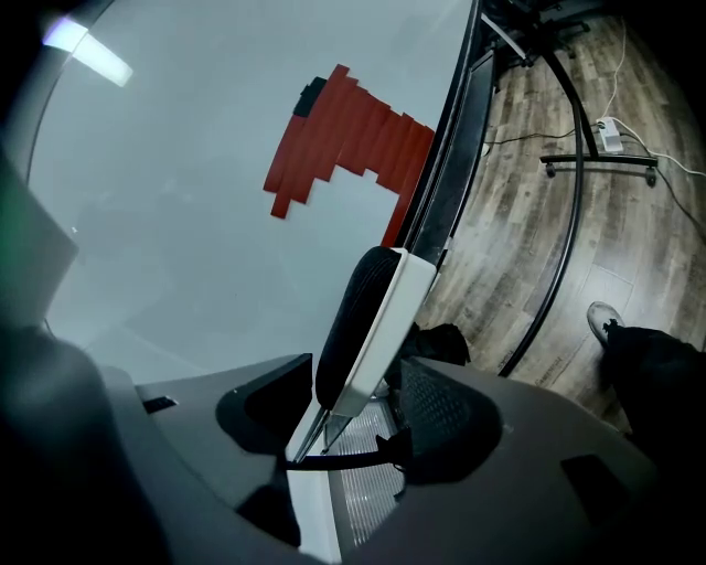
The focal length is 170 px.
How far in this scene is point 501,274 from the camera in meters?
0.645

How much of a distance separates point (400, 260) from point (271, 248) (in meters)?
0.079

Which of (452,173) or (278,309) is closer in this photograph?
(452,173)

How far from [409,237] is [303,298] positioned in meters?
0.086

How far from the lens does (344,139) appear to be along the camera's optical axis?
86mm

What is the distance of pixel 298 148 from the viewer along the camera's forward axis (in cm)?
8.3

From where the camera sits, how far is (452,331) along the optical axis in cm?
79.2

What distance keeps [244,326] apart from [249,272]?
45 millimetres

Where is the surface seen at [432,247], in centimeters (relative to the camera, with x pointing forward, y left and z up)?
(8.9, -4.5, 1.8)

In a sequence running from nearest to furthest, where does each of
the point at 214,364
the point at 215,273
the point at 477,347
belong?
the point at 215,273, the point at 214,364, the point at 477,347

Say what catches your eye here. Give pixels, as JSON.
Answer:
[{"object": "shoe", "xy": [606, 323]}, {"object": "power strip", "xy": [608, 130]}]

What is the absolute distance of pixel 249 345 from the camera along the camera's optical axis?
0.388 ft

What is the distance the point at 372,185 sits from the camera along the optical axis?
0.323ft

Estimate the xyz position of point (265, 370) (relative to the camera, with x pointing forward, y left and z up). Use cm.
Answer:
(6.4, 4.0, -4.1)

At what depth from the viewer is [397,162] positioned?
96mm

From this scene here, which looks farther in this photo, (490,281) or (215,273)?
(490,281)

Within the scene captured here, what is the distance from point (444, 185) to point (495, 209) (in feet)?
3.270

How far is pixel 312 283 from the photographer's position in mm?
112
